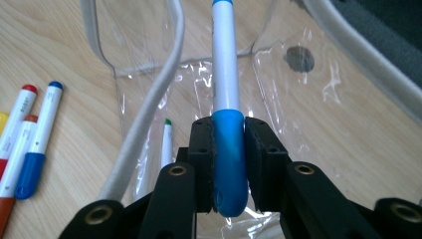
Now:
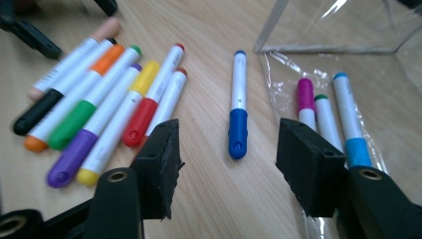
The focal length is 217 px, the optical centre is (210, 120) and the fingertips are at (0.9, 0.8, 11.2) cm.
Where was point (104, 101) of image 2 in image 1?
out of view
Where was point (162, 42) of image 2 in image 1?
[15, 79]
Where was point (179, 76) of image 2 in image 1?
[27, 125]
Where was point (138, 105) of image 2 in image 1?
out of view
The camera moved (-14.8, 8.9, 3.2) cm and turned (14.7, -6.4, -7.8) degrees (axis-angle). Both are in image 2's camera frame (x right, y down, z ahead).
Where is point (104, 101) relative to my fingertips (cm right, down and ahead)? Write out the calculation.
Match in image 1: out of view, so can't triangulate
Depth ≈ 20.0 cm
Right of the camera = (x - centre x) × depth / focal length = (104 - 210) × 20.0 / 217 = -9.8 cm
Down from the camera = (y - centre y) × depth / focal length = (101 - 120) × 20.0 / 217 = -1.8 cm
Offset = (right, down, depth) - fingertips = (-9.8, -1.8, 20.0) - (0.9, 0.8, 11.2) = (-10.7, -2.6, 8.8) cm
If I closed now, would that point be between the fingertips? no
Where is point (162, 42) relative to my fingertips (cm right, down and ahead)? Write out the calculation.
Match in image 1: (15, 79)
Lens distortion: small
Corrected for the turn = (15, 79) rotated by (-14.7, 6.4, 7.8) degrees = (62, 114)
Shift in x = 62 - 162 = -100 px
Pixels from centre = 62 - 210 = -148 px
Depth = (focal length × move right - pixels from centre × move ahead) / shift = (217 × (-14.8) - (-148) × 3.2) / (-100) = (-3211.6 - (-473.6)) / (-100) = -2738 / (-100) = 27.4 cm
Right of the camera = (x - centre x) × depth / focal length = (162 - 210) × 27.4 / 217 = -6.1 cm
Down from the camera = (y - centre y) × depth / focal length = (42 - 120) × 27.4 / 217 = -9.8 cm
Offset = (right, down, depth) - fingertips = (-6.1, -9.8, 27.4) - (0.9, 0.8, 11.2) = (-7.0, -10.6, 16.2) cm
If I closed now, would that point be between the fingertips? no
